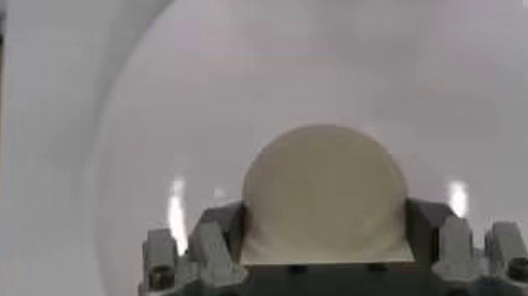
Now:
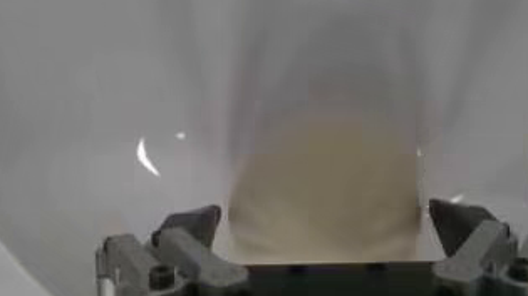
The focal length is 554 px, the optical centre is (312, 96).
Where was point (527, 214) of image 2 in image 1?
out of view
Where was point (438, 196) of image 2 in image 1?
out of view
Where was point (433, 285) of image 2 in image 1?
on the gripper
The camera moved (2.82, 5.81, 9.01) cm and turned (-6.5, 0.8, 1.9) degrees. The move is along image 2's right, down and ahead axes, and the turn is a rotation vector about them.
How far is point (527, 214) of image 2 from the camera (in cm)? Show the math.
Match in image 1: out of view, so can't triangulate
Depth ≈ 25.8 cm
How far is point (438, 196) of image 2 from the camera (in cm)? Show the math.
Match in image 1: out of view, so can't triangulate
Depth ≈ 25.6 cm
